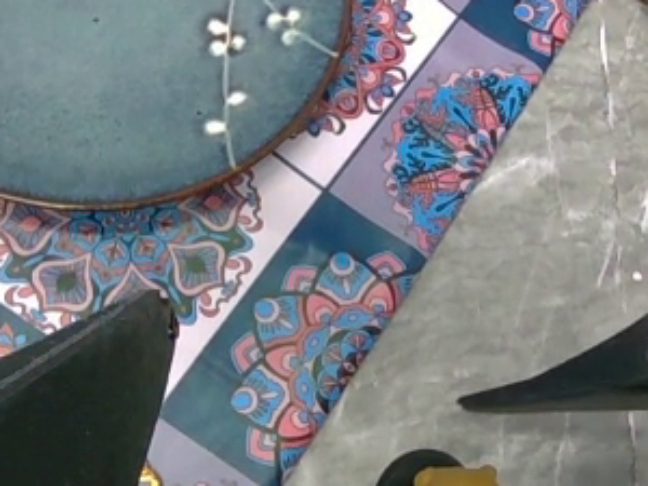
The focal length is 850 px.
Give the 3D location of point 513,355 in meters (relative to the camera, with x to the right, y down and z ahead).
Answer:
(0.087, 0.052, 0.383)

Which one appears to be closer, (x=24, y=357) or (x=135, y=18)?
(x=24, y=357)

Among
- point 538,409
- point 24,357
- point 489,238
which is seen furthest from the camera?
point 489,238

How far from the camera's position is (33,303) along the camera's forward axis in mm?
347

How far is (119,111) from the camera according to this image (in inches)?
14.15

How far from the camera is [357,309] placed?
1.201 ft

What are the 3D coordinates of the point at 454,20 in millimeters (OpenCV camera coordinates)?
(65, -111, 412)

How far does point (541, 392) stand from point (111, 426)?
0.201 metres

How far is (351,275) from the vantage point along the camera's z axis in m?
0.370

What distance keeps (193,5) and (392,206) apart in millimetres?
124

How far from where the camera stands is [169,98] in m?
0.364

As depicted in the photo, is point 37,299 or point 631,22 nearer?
point 37,299

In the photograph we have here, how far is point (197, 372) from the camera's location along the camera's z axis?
353 mm

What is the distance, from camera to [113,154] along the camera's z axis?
0.350m

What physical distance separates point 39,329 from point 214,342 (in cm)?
6.6

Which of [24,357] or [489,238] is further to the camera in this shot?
[489,238]

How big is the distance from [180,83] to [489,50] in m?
0.151

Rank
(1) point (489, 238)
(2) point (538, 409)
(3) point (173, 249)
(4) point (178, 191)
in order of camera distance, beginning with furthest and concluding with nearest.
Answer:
(1) point (489, 238) → (3) point (173, 249) → (4) point (178, 191) → (2) point (538, 409)

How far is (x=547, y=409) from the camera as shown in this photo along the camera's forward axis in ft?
0.997

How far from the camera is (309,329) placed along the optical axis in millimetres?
362

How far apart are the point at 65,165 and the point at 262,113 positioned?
7.9 cm

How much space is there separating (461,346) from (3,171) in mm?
200

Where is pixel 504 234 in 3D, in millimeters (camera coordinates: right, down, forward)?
(86, -4, 395)
